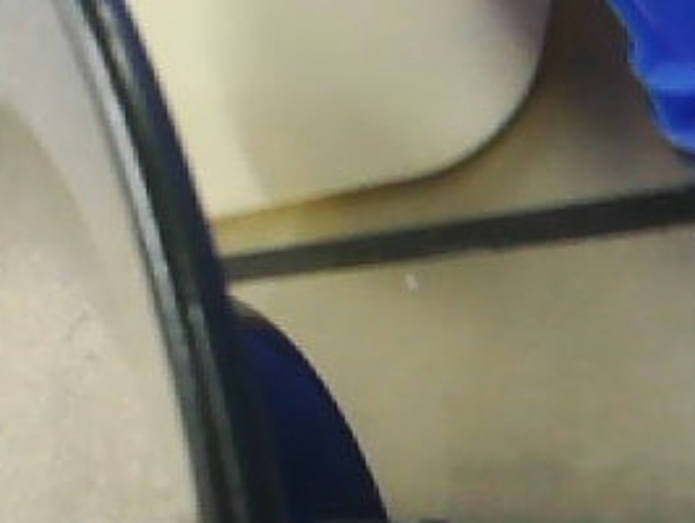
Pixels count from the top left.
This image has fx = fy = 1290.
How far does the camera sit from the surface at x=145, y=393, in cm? 10.6
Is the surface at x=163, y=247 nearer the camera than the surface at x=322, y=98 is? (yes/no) Yes
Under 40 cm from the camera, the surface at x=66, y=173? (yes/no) Yes
